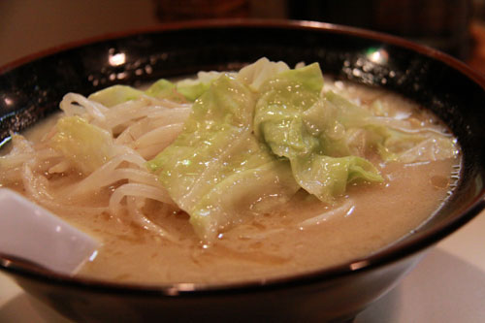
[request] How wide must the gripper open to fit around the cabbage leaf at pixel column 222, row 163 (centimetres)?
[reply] 5.8 cm
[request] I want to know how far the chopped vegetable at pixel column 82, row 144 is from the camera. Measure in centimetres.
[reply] 34.8 cm
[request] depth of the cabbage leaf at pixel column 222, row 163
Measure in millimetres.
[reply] 334 mm
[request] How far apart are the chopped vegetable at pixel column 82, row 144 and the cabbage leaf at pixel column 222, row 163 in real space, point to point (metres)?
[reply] 0.064 m
